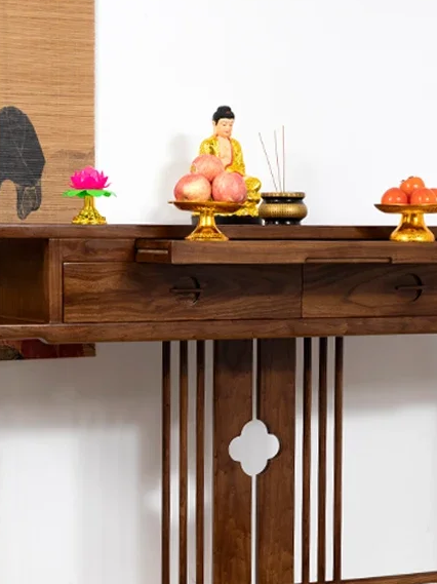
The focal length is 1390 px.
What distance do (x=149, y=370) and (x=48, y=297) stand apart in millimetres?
704

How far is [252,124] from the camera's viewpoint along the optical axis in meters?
3.49

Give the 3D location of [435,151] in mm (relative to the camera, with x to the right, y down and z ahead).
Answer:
(578, -374, 3715)

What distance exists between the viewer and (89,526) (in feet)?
11.0

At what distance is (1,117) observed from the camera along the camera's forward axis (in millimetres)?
3177

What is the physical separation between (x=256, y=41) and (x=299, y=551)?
132 centimetres

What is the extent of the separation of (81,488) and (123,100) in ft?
3.07

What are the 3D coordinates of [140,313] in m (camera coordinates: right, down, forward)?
(-0.16, 0.04, 2.83)

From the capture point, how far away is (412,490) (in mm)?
3711

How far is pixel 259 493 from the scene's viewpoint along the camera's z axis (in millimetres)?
3273

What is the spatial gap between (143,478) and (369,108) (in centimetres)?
112

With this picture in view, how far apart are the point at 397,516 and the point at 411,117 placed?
106 cm

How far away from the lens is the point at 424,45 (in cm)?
370

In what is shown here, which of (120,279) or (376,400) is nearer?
(120,279)

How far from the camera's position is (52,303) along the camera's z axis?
2751 mm

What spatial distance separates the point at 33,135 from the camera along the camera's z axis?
3.22 metres

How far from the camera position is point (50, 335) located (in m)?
2.73

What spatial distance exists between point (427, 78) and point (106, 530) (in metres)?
1.45

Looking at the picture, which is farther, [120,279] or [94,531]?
[94,531]

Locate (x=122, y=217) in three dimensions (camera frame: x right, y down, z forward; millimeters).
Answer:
(-230, -179, 3354)
